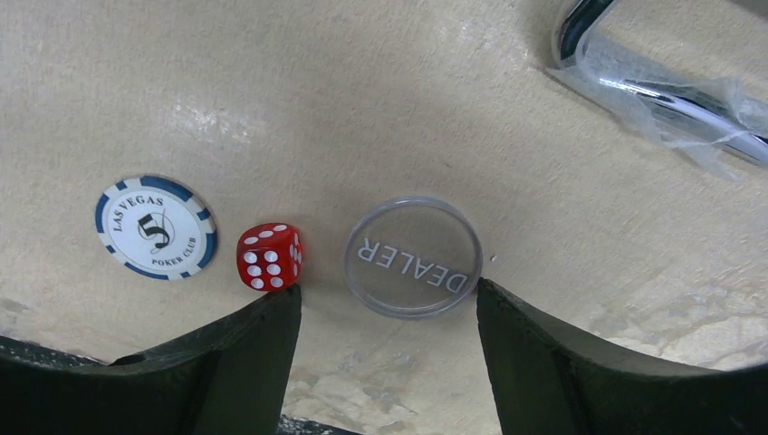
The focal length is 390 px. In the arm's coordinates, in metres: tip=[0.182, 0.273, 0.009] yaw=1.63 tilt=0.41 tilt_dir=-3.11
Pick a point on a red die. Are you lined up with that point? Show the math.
Red die: at (270, 249)
Going straight down, the gripper lands at: (386, 287)
Offset right in the image ≈ -0.037 m
Offset up in the image ≈ 0.025 m
Image right, in the arm's axes = (cos(yaw), sin(yaw)) = (cos(1.63), sin(1.63)) = (-0.059, 0.998)
Image up, in the arm's axes = (-sin(yaw), cos(yaw)) = (-0.998, -0.059)
Move = offset right * image right + offset up * image up = -0.037 * (-0.059, 0.998) + 0.025 * (-0.998, -0.059) = (-0.023, -0.038) m
Goal = tip + move = (0.182, 0.273) + (-0.023, -0.038) = (0.159, 0.235) m
Length of the move = sqrt((-0.023)^2 + (-0.038)^2) = 0.044 m
Lined up (within 0.02 m)? 0.044 >= 0.02, so no
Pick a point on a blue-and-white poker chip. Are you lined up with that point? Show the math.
Blue-and-white poker chip: at (156, 227)
Going straight down, the gripper lands at: (386, 287)
Offset right in the image ≈ -0.079 m
Offset up in the image ≈ 0.028 m
Image right, in the arm's axes = (cos(yaw), sin(yaw)) = (cos(1.63), sin(1.63)) = (-0.059, 0.998)
Image up, in the arm's axes = (-sin(yaw), cos(yaw)) = (-0.998, -0.059)
Move = offset right * image right + offset up * image up = -0.079 * (-0.059, 0.998) + 0.028 * (-0.998, -0.059) = (-0.023, -0.080) m
Goal = tip + move = (0.182, 0.273) + (-0.023, -0.080) = (0.159, 0.193) m
Length of the move = sqrt((-0.023)^2 + (-0.080)^2) = 0.083 m
Lined up (within 0.02 m)? 0.083 >= 0.02, so no
